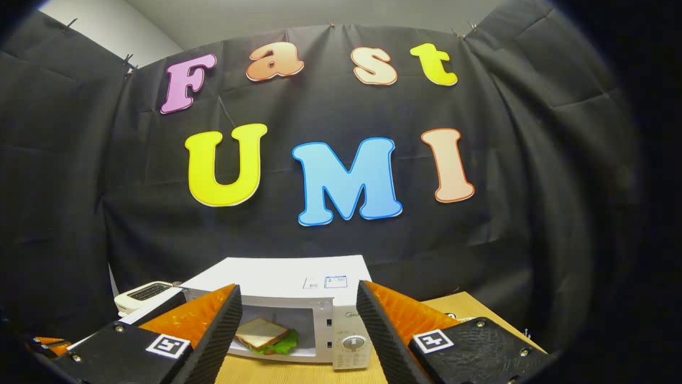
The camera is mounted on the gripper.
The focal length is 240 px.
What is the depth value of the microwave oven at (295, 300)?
around 0.359 metres
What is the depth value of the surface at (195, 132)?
around 0.714 metres
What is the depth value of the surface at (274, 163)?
around 0.733 metres
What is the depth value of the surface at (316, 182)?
around 0.739 metres
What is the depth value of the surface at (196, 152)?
around 0.704 metres
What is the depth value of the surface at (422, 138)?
around 0.780 metres
